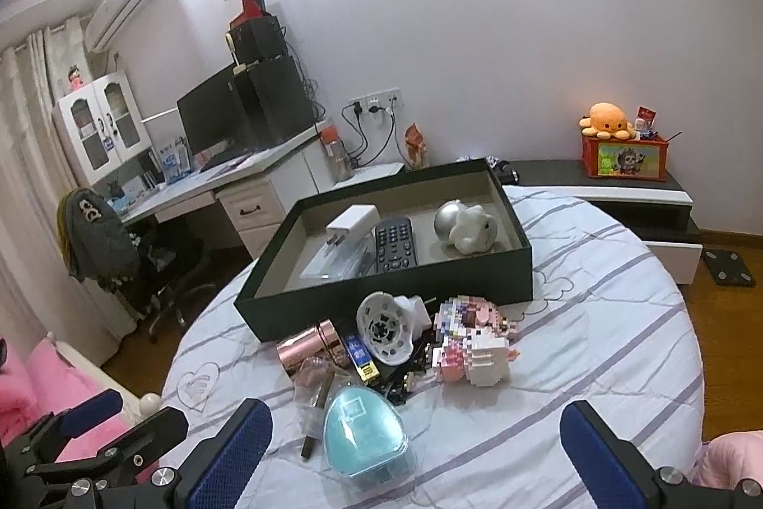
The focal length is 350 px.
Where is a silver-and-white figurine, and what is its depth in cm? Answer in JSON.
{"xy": [468, 227], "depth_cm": 33.9}
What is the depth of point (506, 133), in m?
1.288
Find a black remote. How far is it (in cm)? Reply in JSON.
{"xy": [396, 246], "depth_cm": 38.0}
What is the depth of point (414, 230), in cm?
42.9
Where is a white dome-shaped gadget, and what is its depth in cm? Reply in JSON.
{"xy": [385, 326], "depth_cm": 26.6}
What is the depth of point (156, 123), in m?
1.625
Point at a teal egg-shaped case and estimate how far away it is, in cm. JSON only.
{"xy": [364, 440], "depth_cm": 20.3}
